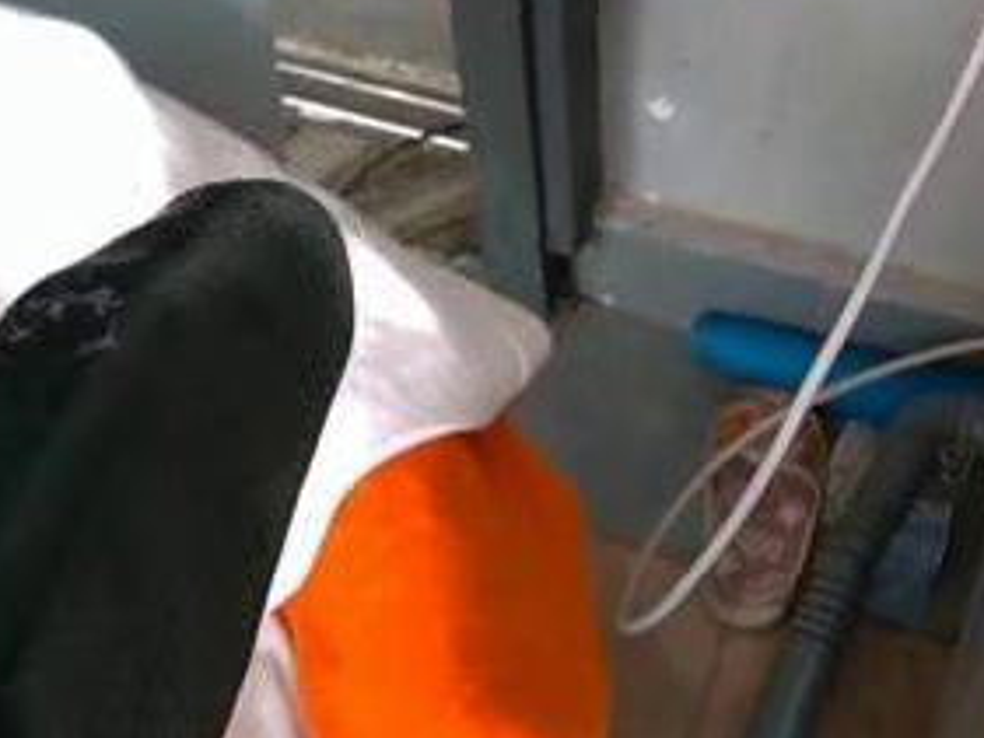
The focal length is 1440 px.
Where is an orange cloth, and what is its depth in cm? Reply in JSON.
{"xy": [446, 610], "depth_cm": 25.2}
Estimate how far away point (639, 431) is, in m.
0.964
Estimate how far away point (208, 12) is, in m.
0.390
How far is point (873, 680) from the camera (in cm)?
86.1
